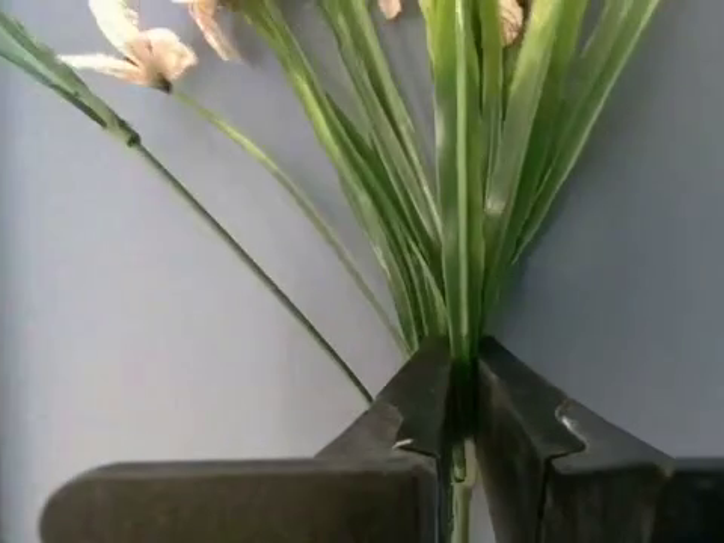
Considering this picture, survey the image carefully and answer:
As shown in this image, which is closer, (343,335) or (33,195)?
(343,335)

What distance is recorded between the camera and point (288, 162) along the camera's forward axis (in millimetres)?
127

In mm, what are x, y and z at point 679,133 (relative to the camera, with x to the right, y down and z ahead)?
(60, -26, 87)

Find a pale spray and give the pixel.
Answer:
(454, 180)

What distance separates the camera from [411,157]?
0.366 feet

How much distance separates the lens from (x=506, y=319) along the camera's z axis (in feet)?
0.36

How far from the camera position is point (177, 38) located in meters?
0.13

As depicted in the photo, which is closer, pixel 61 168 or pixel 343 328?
pixel 343 328

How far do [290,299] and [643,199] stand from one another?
8.7 centimetres

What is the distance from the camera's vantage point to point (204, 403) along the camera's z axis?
0.496 feet

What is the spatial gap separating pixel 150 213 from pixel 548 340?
114mm

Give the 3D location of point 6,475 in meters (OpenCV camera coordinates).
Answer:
(-0.135, 0.078, 0.201)

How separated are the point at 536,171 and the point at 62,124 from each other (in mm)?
137

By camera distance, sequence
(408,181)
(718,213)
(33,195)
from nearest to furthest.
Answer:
(718,213)
(408,181)
(33,195)

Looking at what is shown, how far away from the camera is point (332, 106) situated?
0.12 m

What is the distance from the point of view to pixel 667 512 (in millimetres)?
33

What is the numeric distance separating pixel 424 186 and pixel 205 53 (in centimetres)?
6.9

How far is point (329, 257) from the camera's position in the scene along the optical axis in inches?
4.96
